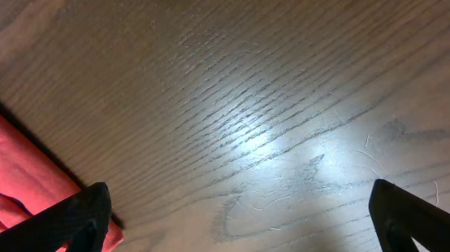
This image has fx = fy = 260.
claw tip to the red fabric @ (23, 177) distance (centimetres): 21.7
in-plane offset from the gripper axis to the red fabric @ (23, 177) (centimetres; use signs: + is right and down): (-17.9, 7.2)
